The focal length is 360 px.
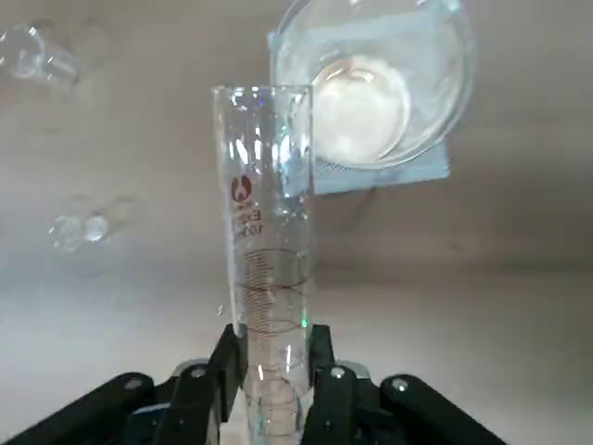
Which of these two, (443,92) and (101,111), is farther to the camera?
(101,111)

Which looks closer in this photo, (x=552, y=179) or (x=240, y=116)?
(x=240, y=116)

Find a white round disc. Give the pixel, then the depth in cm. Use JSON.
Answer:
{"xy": [359, 108], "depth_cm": 27.0}

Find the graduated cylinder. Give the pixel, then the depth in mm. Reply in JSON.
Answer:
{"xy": [269, 249], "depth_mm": 124}

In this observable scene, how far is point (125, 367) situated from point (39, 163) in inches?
10.99

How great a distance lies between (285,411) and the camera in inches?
5.71

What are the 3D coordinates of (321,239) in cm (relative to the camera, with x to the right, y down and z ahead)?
(2.7, 1.4, 42.3)

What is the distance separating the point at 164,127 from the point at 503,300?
1.460 feet

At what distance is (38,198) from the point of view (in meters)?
0.45

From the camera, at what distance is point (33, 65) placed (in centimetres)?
42.5

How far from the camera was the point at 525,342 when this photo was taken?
41.8 centimetres

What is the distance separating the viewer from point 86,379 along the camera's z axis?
47.1cm

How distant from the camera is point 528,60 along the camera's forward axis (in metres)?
0.38

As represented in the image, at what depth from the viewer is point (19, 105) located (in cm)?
43.3

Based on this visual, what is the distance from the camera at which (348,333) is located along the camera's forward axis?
0.43 meters

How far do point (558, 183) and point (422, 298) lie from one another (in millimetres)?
196

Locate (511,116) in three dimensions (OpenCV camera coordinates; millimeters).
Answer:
(233, -121, 389)

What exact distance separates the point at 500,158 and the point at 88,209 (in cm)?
48.9

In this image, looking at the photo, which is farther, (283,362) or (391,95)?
(391,95)
